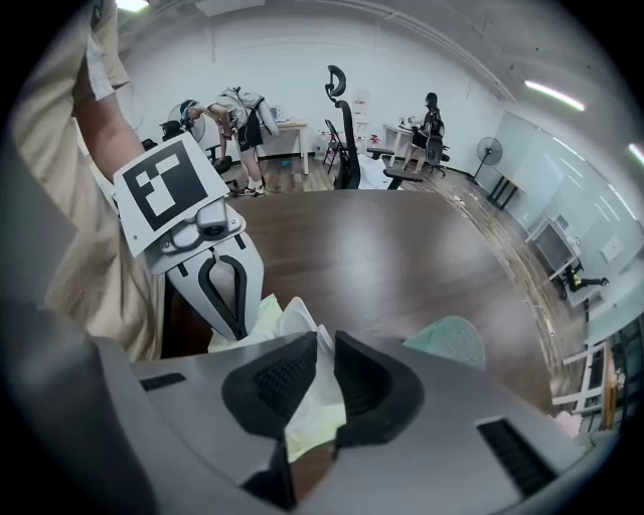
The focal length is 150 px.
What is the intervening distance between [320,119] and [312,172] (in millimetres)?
1154

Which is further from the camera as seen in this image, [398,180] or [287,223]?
[398,180]

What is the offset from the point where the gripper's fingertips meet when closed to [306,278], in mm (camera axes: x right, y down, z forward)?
(-26, -19, 152)

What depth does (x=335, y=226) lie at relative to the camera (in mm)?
337

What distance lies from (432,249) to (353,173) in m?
0.755

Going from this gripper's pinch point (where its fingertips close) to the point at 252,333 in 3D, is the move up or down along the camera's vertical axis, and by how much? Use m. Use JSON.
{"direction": "down", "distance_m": 0.031}

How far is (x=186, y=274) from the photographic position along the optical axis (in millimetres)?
121

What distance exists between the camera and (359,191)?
441 mm

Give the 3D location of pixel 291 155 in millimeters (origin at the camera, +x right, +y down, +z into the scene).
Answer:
(-681, -2059, 2651)

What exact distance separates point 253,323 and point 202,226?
11.6cm

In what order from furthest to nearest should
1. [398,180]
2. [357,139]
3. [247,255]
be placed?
[357,139], [398,180], [247,255]

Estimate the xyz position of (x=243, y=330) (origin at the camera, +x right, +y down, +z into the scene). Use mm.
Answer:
(-91, 80, 147)

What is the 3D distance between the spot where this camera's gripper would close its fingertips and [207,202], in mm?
153

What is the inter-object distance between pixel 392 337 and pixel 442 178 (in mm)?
3929

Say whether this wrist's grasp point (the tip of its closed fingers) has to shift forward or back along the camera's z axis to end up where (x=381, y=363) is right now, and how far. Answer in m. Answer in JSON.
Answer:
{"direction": "back", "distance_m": 0.043}

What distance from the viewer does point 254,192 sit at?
1759 mm

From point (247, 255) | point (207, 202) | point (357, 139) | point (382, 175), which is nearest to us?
point (207, 202)

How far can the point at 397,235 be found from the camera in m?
0.330

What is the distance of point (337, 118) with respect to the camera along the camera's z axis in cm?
218.0

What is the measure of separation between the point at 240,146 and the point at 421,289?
215.2 cm

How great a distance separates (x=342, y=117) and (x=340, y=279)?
326.2cm

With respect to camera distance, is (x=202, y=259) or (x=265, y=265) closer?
(x=202, y=259)

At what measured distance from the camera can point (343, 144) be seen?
6.516 ft

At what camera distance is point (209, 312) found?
0.424ft

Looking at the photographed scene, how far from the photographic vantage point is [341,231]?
0.328 m

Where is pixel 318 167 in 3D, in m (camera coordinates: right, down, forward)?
(-0.119, -1.554, 2.359)

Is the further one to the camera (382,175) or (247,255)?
(382,175)
